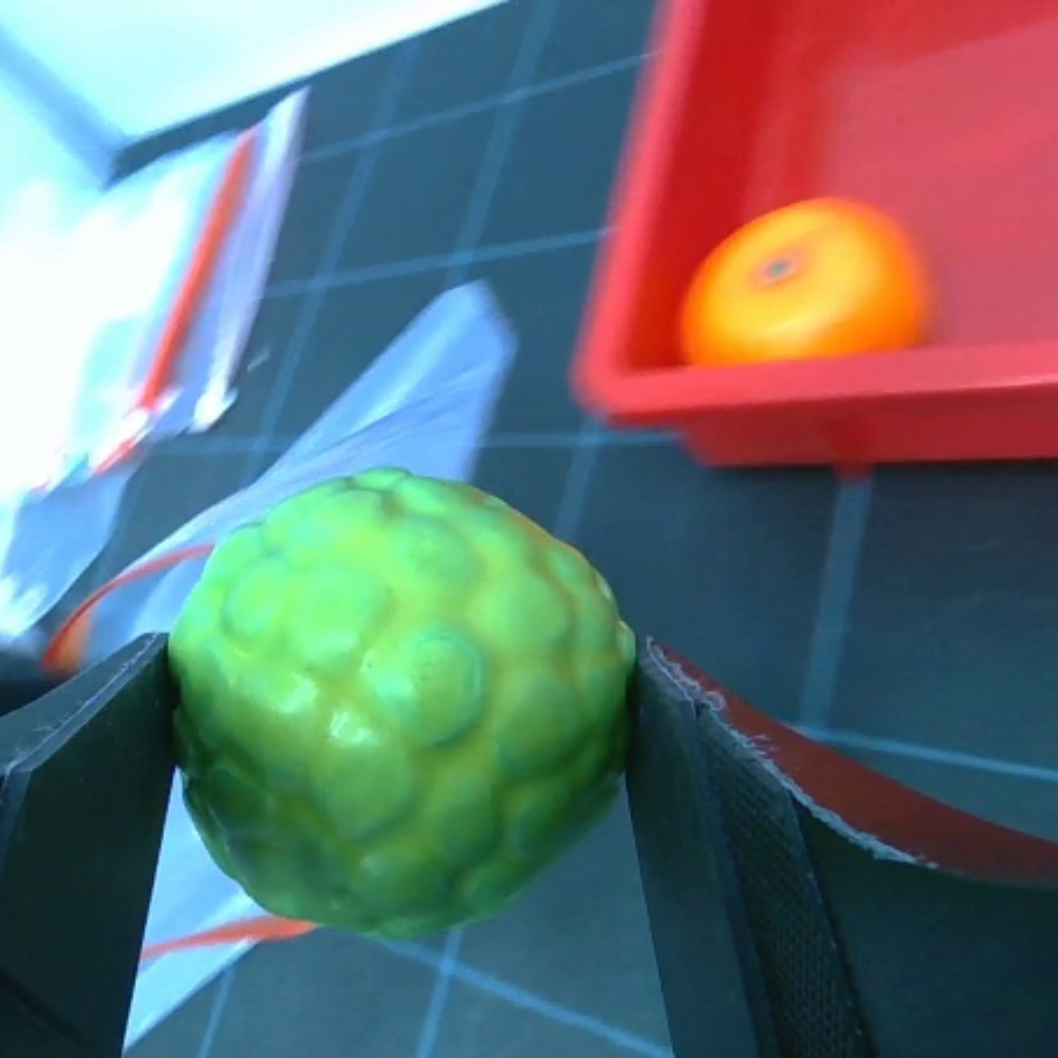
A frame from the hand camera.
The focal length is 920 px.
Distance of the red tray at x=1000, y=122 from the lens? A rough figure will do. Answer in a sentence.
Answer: The red tray at x=1000, y=122 has a depth from the camera of 0.33 m.
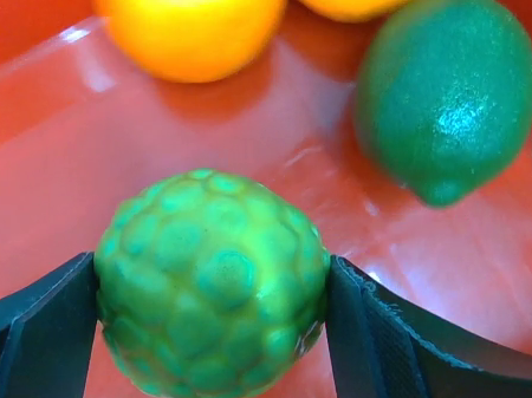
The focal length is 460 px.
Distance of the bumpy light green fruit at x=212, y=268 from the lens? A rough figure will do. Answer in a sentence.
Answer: The bumpy light green fruit at x=212, y=268 has a depth from the camera of 0.12 m.
